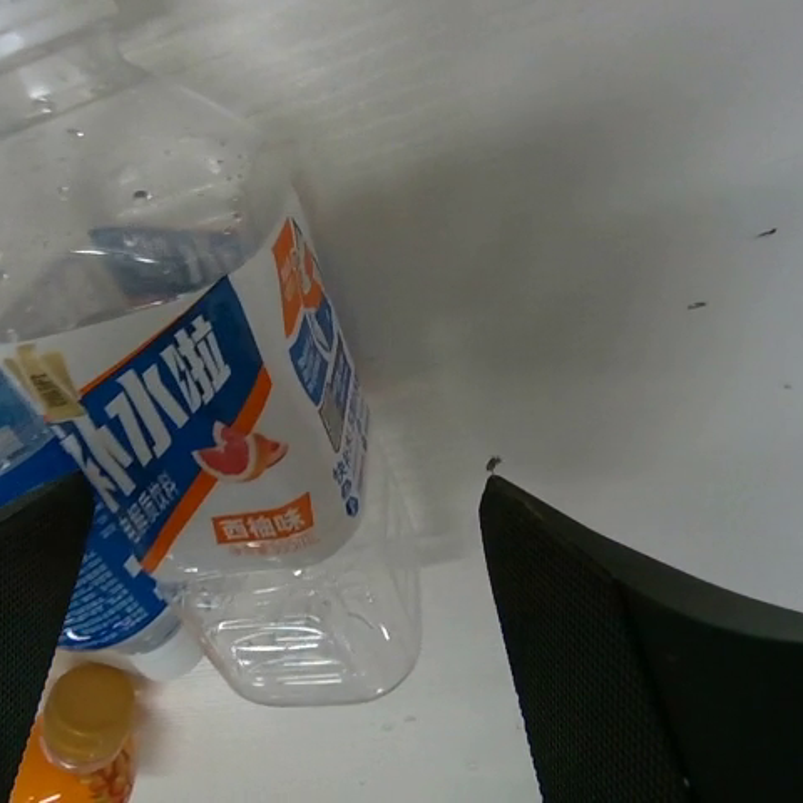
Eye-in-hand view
Input: If the white-red label at 228,417 drifted to the right in the image, would it gain clearance from the orange bottle at 86,736?
Output: yes
Input: In the camera image, which way does the gripper travel when it goes straight from the orange bottle at 86,736 over to the white-red label at 228,417: right or left?
Output: right
Input: Bucketing x into two bins where bin 0 is the left half, which does the blue-labelled bottle at 121,579 fall in, column 1 or column 0?
Output: column 0
Input: Using a heat-style depth colormap where near is light and far is dark, would the white-red label at 228,417 or the orange bottle at 86,736 be the lighter patch? Answer the white-red label at 228,417 or the orange bottle at 86,736.
Output: the white-red label
